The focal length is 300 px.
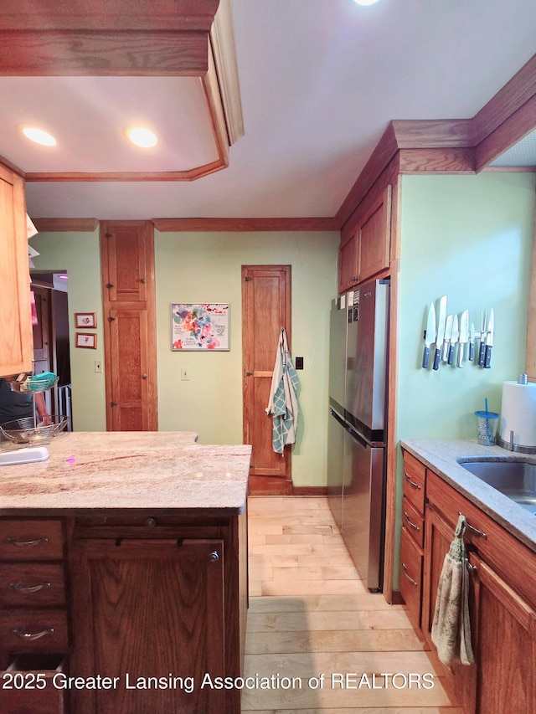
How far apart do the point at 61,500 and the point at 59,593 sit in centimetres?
32

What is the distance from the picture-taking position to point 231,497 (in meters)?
1.01

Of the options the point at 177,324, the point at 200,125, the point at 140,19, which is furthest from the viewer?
the point at 177,324

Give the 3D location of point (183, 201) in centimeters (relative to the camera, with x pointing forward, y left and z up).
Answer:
(227, 63, 116)

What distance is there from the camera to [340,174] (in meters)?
1.88

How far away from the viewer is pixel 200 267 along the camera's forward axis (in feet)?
8.88

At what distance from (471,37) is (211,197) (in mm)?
1623

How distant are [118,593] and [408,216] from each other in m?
2.02

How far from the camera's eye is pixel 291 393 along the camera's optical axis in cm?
266

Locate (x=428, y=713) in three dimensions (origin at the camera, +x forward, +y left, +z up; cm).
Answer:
(119, -63, -140)

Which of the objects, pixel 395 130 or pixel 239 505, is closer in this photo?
pixel 239 505

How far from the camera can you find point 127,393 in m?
2.76

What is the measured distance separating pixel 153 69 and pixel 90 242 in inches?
82.3

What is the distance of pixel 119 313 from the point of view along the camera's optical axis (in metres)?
2.71

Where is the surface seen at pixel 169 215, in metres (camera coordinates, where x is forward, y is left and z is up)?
(2.56, 0.83, 1.19)

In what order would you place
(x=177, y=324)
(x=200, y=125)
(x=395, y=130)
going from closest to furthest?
(x=200, y=125) → (x=395, y=130) → (x=177, y=324)

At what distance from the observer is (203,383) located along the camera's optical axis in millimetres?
2770

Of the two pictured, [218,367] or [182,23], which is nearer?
[182,23]

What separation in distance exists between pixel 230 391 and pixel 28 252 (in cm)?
173

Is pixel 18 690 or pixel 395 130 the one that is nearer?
pixel 18 690

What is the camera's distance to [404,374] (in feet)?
5.31

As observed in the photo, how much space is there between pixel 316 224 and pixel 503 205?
4.56ft

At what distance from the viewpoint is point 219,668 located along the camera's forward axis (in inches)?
40.5
